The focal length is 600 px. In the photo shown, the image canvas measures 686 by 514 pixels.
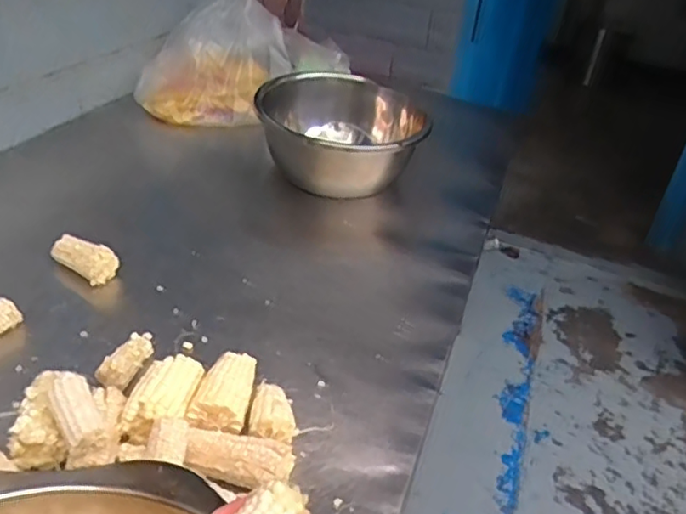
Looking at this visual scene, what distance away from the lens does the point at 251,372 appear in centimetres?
63.5

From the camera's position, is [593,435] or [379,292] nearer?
[379,292]

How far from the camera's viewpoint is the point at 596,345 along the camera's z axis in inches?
69.05

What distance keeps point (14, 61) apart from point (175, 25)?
0.458m

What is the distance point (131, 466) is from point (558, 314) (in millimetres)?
1649

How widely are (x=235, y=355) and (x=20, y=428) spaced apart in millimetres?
203

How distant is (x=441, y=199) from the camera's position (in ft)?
3.582

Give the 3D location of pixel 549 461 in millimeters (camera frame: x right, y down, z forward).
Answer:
(482, 478, 1393)

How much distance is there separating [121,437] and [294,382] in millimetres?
190

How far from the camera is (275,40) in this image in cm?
120.3

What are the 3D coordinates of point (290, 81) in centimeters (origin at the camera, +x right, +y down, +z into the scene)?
(-9.6, -32.1, 109.0)

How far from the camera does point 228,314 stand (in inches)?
29.53

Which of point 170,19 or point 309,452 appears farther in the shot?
point 170,19

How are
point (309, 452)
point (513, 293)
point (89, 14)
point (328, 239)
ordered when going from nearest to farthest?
point (309, 452), point (328, 239), point (89, 14), point (513, 293)

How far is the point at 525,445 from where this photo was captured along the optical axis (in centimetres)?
141.2

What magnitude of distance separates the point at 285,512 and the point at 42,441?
325 mm

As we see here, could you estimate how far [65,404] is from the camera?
1.754ft

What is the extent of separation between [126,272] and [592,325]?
149.9 cm

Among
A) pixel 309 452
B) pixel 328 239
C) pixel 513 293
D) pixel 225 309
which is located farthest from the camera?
pixel 513 293

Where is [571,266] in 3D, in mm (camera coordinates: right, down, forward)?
(797, 32, 2072)

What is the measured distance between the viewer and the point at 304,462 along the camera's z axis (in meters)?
0.577

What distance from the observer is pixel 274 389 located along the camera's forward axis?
61.4 cm

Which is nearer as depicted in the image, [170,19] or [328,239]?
[328,239]
